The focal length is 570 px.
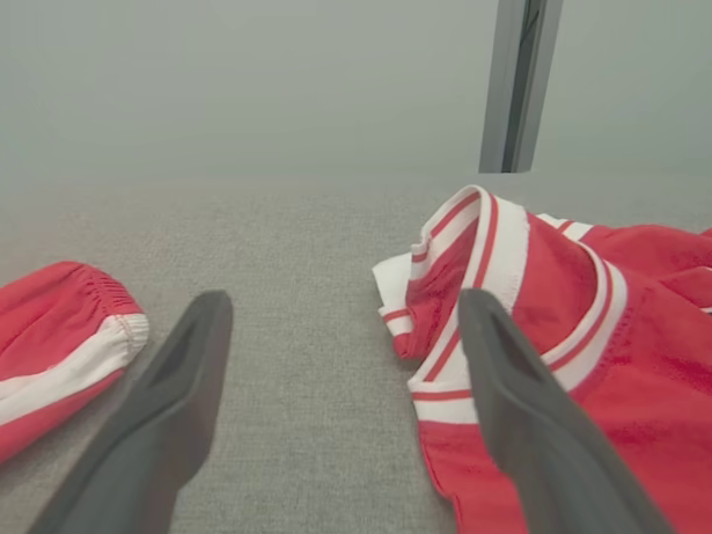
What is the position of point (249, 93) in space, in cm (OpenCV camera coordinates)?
(-13.3, -21.6, 70.9)

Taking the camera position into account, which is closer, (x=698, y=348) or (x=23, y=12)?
(x=698, y=348)

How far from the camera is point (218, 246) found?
1.164 feet

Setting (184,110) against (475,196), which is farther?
(184,110)

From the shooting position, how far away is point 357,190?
0.435 m

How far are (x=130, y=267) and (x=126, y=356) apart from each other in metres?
0.106

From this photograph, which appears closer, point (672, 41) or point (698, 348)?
point (698, 348)

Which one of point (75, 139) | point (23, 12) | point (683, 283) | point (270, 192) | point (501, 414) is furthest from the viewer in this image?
point (75, 139)

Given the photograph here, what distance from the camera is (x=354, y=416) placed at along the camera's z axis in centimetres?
23.4

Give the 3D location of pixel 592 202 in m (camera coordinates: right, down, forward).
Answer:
(0.164, -0.045, 0.398)

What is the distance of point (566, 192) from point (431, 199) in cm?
9.9

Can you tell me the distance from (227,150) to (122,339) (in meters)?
0.542

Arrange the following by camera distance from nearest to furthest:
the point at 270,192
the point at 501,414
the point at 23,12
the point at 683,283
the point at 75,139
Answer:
the point at 501,414 → the point at 683,283 → the point at 270,192 → the point at 23,12 → the point at 75,139

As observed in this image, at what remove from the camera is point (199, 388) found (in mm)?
81

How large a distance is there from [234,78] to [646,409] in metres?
0.620

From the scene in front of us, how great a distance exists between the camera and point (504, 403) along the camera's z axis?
8.2 cm

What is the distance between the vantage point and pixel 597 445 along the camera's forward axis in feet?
0.238

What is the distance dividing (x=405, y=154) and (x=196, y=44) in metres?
0.290

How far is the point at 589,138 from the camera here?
0.736 metres

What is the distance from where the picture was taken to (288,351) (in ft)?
0.877

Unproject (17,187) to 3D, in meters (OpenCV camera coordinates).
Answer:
(-0.473, -0.111, 0.786)

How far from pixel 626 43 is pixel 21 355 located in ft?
2.298

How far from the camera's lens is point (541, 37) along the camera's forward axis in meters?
0.673
